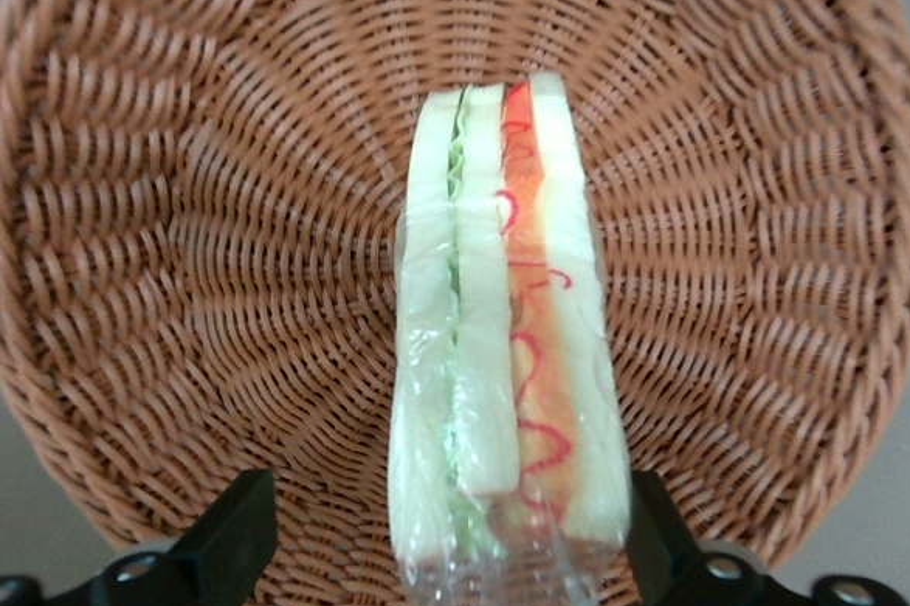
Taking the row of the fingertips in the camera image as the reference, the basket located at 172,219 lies above it.
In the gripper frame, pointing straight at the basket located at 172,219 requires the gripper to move up.
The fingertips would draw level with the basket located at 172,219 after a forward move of 76mm.
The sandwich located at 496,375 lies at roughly 131mm from the camera.
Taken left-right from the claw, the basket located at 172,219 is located 112mm to the left.
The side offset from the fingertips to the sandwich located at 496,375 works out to 11mm to the right.
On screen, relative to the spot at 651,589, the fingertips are higher.
